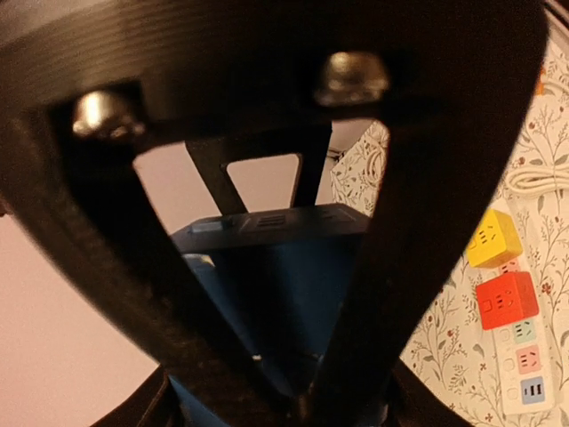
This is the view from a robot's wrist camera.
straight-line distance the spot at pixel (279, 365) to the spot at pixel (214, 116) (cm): 6.4
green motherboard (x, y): Not in this picture.
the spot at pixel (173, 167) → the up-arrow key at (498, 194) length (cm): Not in view.
